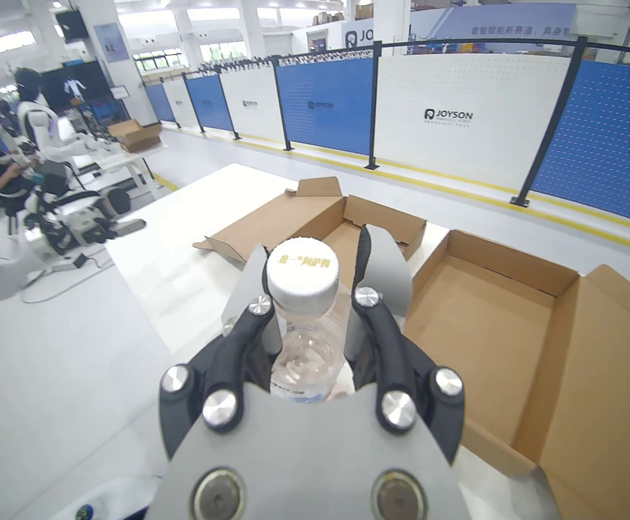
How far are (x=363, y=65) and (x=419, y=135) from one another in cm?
81.5

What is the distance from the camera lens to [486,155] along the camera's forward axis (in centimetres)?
176.3

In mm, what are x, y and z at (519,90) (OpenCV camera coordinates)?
(1317, -1033, 1400)

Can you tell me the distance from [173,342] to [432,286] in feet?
1.66

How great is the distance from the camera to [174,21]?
4519mm

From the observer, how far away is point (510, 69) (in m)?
1.38

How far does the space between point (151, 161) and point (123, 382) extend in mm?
4270

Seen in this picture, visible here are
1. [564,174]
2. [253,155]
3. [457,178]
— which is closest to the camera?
[564,174]

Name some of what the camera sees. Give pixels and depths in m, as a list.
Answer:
- bottle (302, 278): 0.096 m
- box (491, 319): 0.385 m

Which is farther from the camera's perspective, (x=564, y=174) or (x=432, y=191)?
(x=432, y=191)

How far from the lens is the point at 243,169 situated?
39.70 inches

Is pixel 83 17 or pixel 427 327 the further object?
pixel 83 17

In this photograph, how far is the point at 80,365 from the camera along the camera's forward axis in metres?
1.22

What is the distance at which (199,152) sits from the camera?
13.567ft

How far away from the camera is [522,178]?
166.6cm

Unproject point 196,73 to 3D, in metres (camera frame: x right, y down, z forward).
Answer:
(-2.134, -3.238, 4.107)

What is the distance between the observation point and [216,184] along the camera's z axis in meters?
0.94

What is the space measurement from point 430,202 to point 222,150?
3546mm
